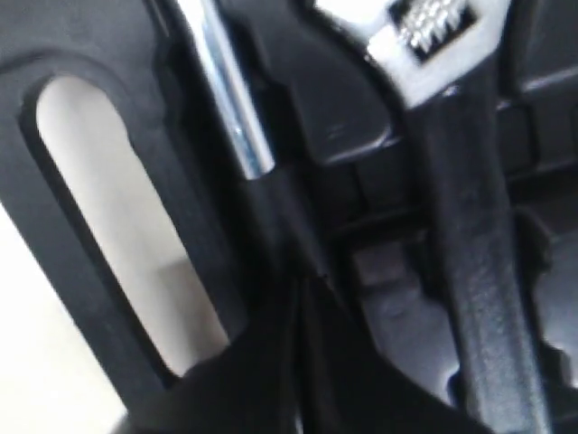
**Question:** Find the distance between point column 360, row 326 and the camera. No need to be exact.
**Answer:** ~12cm

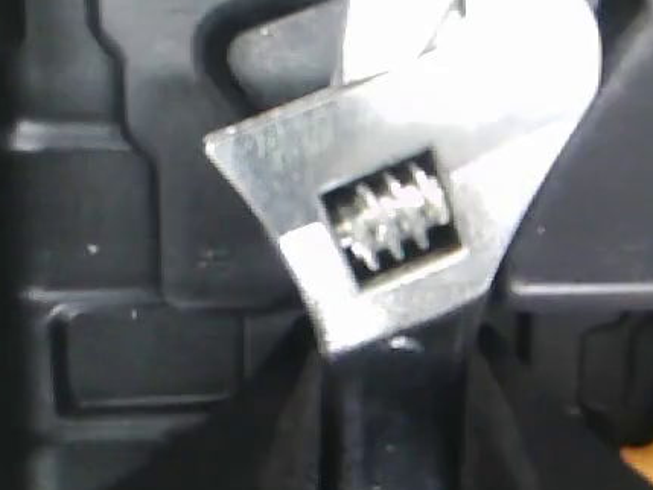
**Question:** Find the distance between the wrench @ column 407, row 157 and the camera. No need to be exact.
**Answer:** ~9cm

